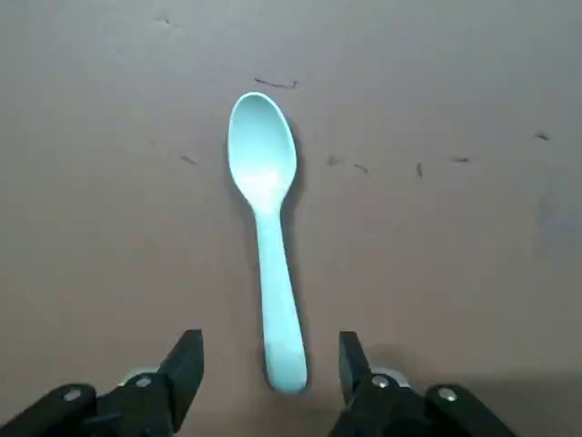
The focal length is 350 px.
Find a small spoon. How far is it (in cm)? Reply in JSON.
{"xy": [266, 228], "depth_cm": 17.1}
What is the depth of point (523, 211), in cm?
16.1
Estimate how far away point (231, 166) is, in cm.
16.8
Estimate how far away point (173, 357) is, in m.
0.12
